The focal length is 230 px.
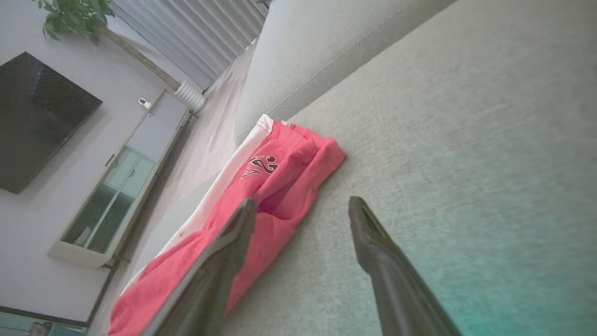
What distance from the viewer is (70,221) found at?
163.8 centimetres

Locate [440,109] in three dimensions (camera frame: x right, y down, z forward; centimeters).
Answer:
(9.3, -5.1, 14.9)

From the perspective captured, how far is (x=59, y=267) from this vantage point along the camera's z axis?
1.648m

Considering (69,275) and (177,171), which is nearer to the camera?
(69,275)

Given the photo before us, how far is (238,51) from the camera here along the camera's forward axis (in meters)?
3.400

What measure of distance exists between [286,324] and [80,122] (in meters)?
2.918

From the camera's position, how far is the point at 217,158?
1.648 m

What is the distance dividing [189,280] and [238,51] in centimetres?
401.3

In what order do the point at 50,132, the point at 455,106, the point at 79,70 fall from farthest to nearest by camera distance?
the point at 79,70
the point at 50,132
the point at 455,106

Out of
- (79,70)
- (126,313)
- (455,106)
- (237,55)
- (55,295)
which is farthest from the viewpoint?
(237,55)

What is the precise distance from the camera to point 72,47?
7.654 feet

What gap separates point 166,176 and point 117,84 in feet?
4.162

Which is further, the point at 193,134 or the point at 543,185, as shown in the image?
the point at 193,134

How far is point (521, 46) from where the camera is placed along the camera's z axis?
133 mm

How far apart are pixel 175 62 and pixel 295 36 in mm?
3880

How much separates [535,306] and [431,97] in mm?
134

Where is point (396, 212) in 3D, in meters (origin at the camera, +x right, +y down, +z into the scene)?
(0.057, 0.015, 0.134)

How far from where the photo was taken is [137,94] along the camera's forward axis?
2747mm

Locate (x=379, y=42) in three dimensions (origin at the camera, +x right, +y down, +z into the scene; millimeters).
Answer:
(137, -244, 382)

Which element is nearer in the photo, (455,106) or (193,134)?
(455,106)

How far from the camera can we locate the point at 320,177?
0.586ft

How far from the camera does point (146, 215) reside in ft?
7.207

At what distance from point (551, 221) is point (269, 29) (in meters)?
1.011
